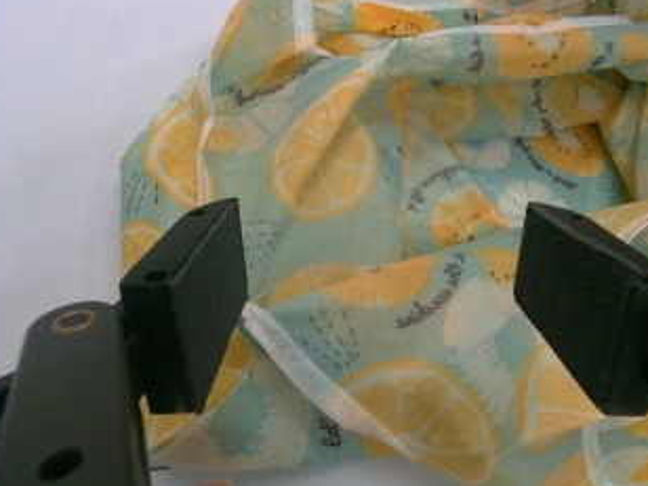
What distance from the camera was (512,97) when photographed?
204mm

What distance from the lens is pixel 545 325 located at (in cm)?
9.5

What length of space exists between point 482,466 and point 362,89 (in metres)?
0.121

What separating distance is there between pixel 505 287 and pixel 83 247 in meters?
0.138

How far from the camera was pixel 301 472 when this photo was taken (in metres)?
0.136

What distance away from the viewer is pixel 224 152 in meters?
0.144

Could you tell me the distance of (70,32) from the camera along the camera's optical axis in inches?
7.77

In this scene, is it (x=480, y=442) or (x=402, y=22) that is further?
(x=402, y=22)

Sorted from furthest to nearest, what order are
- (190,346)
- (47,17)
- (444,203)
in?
(47,17)
(444,203)
(190,346)

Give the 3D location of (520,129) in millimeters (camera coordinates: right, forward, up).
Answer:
(93, 211, 54)

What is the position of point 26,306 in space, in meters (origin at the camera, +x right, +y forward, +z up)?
(-0.090, 0.143, -0.019)

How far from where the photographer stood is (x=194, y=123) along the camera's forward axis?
170 millimetres

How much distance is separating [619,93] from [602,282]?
0.186m

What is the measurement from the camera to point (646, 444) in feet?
0.524

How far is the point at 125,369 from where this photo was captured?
2.45 inches

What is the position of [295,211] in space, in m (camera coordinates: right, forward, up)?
(-0.009, 0.142, 0.010)

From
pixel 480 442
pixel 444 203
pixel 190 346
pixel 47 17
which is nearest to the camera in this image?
pixel 190 346

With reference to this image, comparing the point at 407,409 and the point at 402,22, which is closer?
the point at 407,409

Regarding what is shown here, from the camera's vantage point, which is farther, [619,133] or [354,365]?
[619,133]

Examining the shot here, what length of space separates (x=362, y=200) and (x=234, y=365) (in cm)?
6.8

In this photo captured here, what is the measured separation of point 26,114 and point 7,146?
1.5 cm

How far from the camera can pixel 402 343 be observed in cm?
12.4
